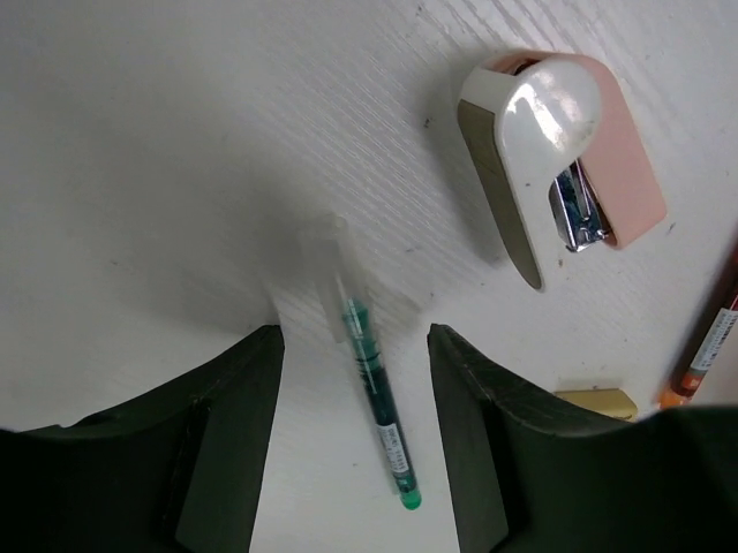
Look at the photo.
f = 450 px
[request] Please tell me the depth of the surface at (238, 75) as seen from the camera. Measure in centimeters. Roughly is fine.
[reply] 11
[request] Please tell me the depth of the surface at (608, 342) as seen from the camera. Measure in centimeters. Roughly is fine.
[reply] 18
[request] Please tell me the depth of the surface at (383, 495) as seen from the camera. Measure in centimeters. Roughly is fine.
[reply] 20
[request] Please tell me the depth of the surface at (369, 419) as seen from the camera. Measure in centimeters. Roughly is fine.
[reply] 18
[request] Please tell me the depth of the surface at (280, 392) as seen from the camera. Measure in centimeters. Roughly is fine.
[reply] 16
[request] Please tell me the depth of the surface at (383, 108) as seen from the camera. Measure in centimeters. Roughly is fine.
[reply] 12
